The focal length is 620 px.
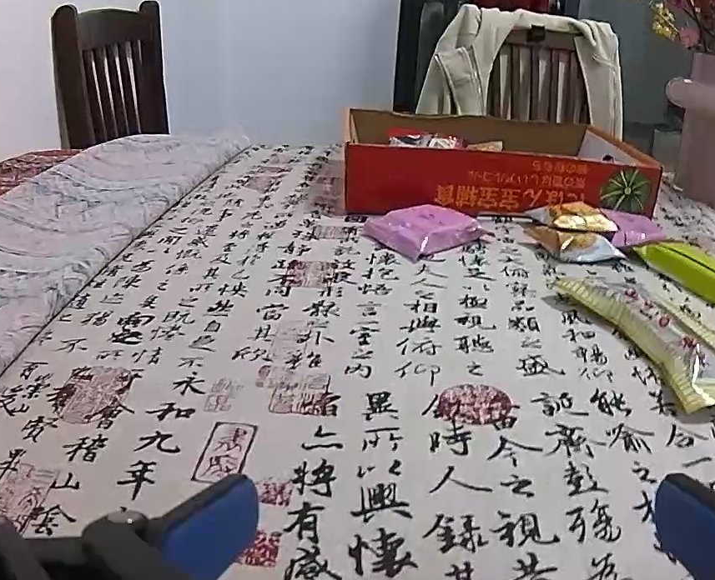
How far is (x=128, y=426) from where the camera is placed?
296 mm

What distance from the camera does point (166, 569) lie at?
7.8 centimetres

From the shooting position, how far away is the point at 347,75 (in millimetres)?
2001

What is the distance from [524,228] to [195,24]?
1.384m

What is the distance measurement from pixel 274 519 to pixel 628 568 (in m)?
0.146

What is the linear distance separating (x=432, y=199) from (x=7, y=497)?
448 mm

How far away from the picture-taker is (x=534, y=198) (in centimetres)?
58.3

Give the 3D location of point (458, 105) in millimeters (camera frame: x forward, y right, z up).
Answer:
(1405, 226, 435)

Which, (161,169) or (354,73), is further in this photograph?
(354,73)

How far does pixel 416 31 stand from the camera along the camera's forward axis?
193.0 centimetres

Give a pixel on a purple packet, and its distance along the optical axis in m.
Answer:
(424, 230), 0.504 m

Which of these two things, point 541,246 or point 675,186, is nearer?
point 541,246

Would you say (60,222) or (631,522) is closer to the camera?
(631,522)

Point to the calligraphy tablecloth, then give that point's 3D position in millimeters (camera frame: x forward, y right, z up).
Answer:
(386, 357), at (361, 17, -39)

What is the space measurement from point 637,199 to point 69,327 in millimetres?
526

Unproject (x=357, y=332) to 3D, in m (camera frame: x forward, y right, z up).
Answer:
(0.385, 0.000, -0.026)

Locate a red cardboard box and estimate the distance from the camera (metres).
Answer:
(503, 178), 0.573 metres

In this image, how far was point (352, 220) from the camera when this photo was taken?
57.5 centimetres

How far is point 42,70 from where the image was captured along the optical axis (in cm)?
89.1

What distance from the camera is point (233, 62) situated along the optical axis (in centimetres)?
192.9
